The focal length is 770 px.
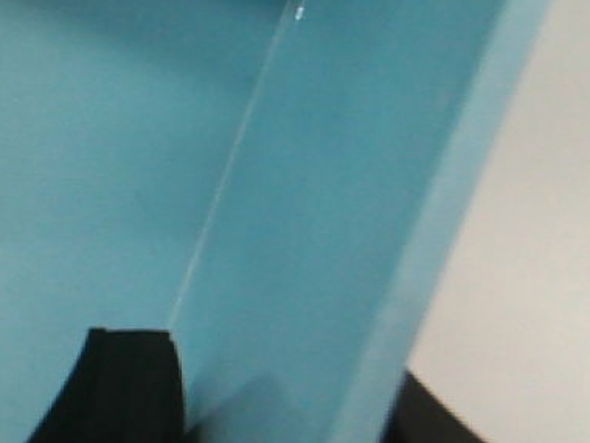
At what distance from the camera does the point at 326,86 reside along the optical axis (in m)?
0.124

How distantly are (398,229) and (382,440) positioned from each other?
0.021 metres

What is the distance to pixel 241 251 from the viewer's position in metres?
0.141

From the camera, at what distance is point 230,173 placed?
0.560ft

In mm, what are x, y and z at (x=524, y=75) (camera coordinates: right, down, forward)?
(67, -44, 234)

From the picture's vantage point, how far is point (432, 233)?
0.239 ft

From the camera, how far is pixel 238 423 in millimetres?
90

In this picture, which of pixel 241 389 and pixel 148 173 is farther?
pixel 148 173

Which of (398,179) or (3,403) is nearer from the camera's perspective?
(398,179)

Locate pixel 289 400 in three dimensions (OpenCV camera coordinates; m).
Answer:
(-0.001, 0.018, 0.081)

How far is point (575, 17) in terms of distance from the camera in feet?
0.779

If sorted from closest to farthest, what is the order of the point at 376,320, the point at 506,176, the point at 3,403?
the point at 376,320 < the point at 3,403 < the point at 506,176

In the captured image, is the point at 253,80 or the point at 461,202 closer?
the point at 461,202

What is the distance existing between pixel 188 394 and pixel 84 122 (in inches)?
2.74

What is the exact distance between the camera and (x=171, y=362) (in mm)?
101

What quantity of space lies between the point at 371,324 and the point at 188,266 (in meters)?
0.107

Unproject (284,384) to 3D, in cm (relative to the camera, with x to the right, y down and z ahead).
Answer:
(-0.1, 1.8, 8.5)

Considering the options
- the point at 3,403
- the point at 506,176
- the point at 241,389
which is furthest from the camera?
the point at 506,176

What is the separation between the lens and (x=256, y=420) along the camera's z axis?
8.6 cm

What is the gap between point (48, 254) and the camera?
161 mm

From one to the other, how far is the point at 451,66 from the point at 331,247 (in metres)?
0.027

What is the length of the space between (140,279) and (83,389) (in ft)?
0.260
